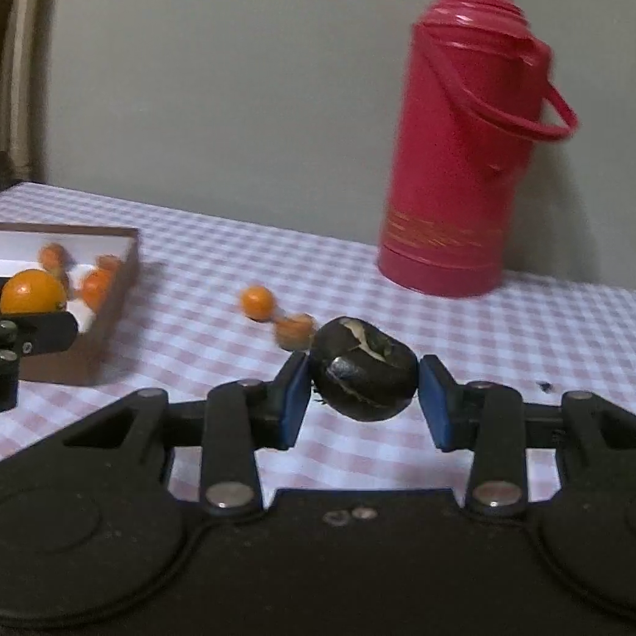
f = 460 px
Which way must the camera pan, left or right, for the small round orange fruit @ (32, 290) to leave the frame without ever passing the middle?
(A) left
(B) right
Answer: (B)
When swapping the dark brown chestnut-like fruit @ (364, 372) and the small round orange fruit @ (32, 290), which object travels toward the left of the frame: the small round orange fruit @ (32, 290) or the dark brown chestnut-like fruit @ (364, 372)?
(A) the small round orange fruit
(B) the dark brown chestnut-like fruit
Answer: (B)
